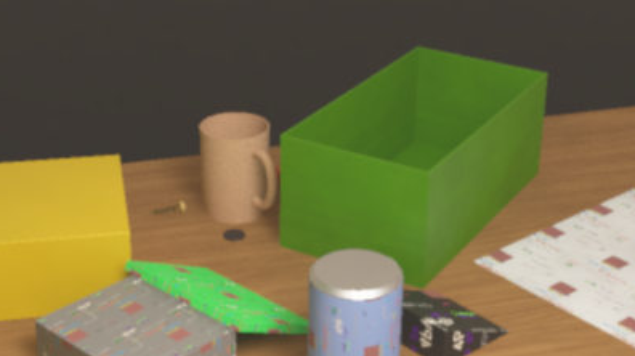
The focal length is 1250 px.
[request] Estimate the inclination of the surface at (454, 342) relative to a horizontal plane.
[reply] approx. 90°
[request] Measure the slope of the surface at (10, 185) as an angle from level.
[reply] approx. 0°
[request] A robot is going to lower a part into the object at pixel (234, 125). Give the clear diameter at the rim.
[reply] approx. 6.8 cm
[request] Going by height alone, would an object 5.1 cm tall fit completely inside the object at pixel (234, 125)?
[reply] yes
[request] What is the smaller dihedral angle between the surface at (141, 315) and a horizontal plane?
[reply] approx. 0°
